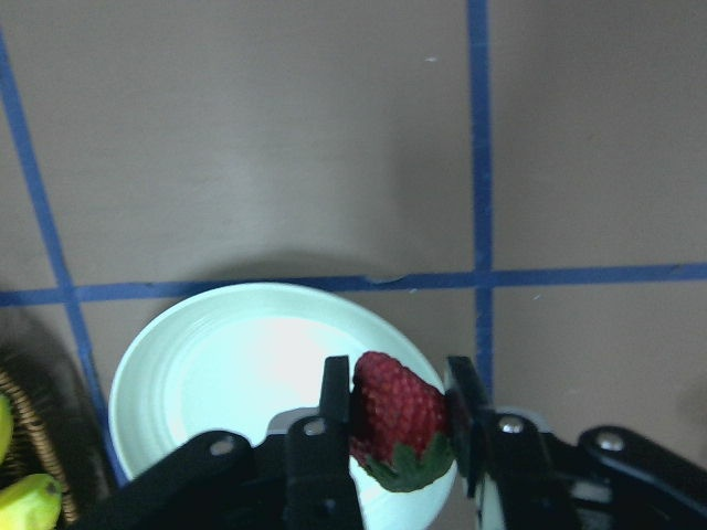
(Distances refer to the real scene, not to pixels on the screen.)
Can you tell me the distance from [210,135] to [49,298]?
0.140 meters

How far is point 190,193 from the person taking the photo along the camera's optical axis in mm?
275

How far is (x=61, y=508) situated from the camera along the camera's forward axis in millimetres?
302

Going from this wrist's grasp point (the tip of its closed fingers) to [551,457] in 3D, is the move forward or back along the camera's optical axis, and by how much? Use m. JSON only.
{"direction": "back", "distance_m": 0.050}

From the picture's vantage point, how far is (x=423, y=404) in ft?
0.478

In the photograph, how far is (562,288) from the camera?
0.278 m

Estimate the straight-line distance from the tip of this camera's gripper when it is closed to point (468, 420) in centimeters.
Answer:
3.9

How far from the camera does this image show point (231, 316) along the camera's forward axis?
282mm

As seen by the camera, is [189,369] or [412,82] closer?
[412,82]

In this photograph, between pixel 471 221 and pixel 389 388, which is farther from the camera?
pixel 471 221

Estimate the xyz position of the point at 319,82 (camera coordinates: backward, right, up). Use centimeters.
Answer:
(-25.3, -2.1, 8.9)

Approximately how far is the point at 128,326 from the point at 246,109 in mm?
145

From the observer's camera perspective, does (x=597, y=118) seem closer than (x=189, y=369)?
Yes

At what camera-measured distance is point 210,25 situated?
24.8cm

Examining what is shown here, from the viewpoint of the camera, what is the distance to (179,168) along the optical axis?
0.271 meters

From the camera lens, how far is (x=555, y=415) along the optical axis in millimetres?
304

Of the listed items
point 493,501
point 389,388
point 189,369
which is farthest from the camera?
point 189,369

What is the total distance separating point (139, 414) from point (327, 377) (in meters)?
0.208

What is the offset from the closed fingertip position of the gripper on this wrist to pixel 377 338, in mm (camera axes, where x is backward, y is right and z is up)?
(-119, -3, -2)

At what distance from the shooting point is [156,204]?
0.278 meters

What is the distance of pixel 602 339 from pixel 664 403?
5.7 cm

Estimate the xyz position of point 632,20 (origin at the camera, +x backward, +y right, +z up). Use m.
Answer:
(-0.235, 0.124, 0.111)

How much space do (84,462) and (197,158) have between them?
0.219 m

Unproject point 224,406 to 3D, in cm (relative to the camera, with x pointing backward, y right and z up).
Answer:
(-31.0, -8.2, -8.6)

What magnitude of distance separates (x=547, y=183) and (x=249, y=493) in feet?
0.704

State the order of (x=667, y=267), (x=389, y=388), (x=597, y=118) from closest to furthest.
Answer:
(x=389, y=388)
(x=597, y=118)
(x=667, y=267)

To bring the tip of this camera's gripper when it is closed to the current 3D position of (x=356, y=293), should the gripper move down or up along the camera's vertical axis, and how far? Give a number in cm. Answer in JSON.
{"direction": "up", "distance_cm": 2.2}
